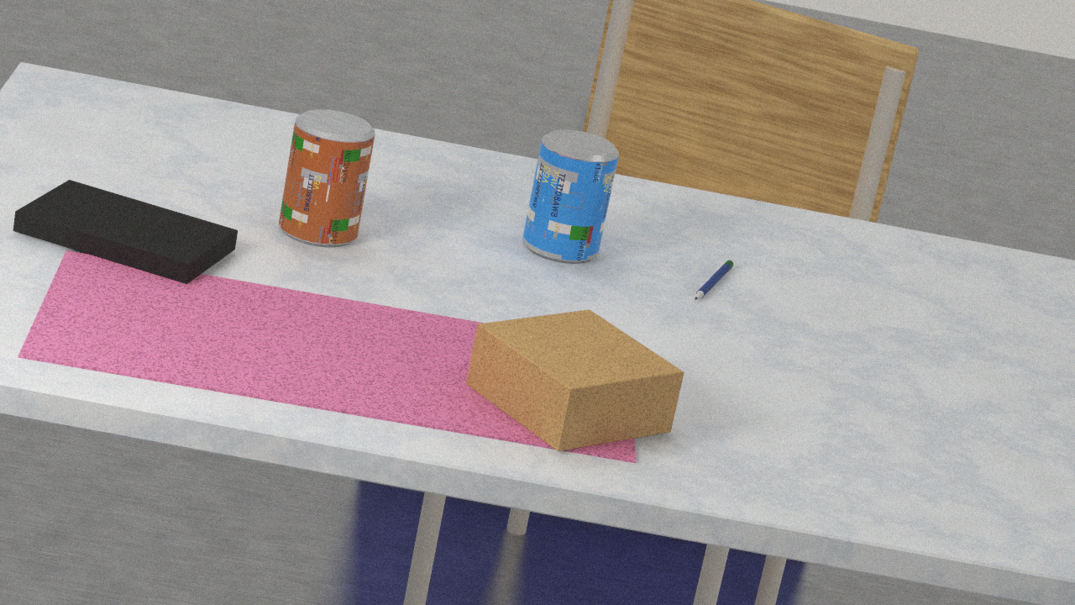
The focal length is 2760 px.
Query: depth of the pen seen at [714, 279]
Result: About 9 feet.
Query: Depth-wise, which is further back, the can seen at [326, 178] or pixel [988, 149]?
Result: Pixel [988, 149].
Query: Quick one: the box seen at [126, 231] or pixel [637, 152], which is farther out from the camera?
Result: Pixel [637, 152].
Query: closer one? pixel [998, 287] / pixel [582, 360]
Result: Pixel [582, 360].
